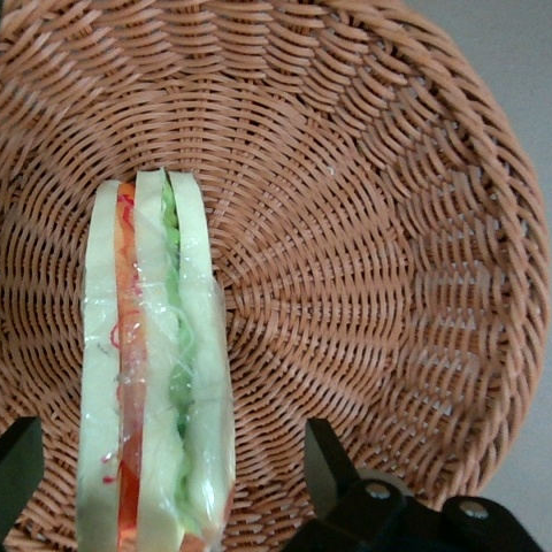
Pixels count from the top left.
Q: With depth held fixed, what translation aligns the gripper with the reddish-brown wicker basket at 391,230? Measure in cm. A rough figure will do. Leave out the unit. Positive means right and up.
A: 10, 7
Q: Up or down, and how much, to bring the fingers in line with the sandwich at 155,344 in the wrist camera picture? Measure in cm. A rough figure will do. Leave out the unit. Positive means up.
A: 3
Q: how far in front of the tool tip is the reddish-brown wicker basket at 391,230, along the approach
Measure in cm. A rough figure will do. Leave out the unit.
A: 6
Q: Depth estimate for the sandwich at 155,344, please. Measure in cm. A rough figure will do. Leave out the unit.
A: 15
